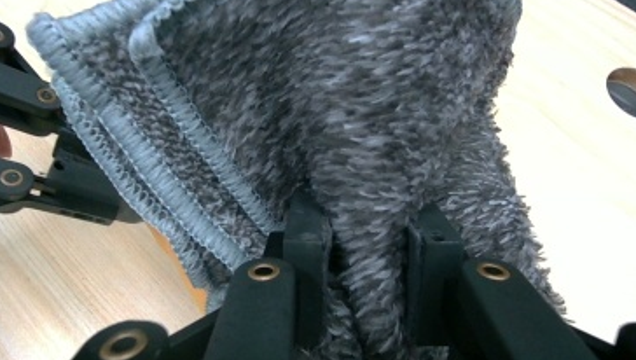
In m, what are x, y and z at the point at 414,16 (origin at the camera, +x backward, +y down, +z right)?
(-0.080, -0.035, 0.020)

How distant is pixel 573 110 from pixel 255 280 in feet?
0.99

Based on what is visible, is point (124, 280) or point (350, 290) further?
point (124, 280)

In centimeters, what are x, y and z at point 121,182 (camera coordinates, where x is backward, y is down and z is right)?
(-8.5, 0.1, -4.4)

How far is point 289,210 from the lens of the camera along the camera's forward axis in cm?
8.6

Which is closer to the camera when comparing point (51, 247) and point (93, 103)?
point (93, 103)

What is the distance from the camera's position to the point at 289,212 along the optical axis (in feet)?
0.28

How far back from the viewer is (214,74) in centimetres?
8.2

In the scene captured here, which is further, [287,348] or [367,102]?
[367,102]

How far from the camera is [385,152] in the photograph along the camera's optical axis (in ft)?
0.27

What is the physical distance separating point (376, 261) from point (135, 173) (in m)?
0.06

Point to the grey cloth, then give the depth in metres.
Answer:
(339, 90), 0.082 metres

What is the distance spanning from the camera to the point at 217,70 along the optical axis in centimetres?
8.2

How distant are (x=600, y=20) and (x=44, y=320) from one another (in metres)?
0.46

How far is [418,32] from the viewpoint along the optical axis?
80 millimetres

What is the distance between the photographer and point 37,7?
0.928 ft

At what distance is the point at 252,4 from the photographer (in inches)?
3.06
